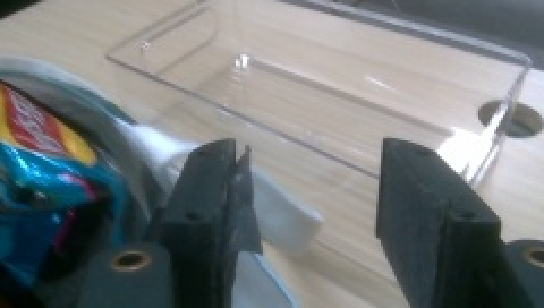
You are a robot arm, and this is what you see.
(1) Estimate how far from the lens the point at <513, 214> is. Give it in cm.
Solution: 32.6
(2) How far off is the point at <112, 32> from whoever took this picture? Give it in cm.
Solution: 53.1
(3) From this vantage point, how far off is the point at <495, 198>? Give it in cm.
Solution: 33.6
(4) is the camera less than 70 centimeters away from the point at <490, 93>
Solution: Yep.
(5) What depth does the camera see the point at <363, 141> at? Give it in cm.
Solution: 38.5
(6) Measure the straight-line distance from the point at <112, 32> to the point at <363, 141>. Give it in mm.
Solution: 310
